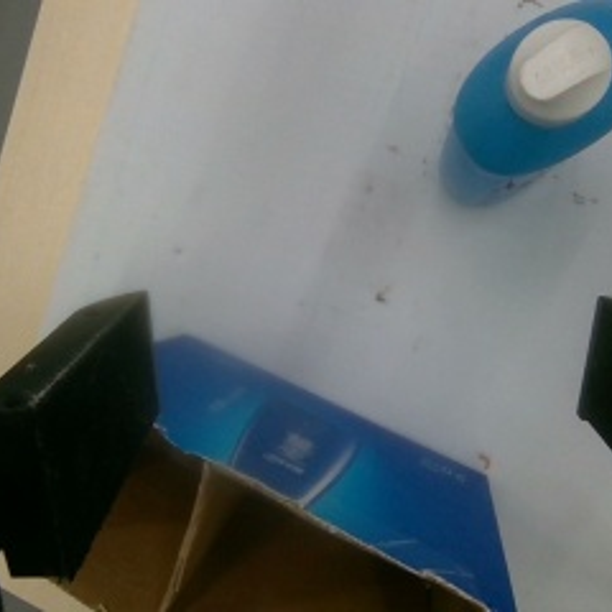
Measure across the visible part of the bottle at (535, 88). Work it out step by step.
Actual span ≈ 5.0 cm
Opposite edges: (505, 40), (575, 152)
Span in pixels = √((575 - 505)² + (152 - 40)²) = 132 px
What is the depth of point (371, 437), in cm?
37.0
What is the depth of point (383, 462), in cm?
33.8
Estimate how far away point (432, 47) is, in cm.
36.8
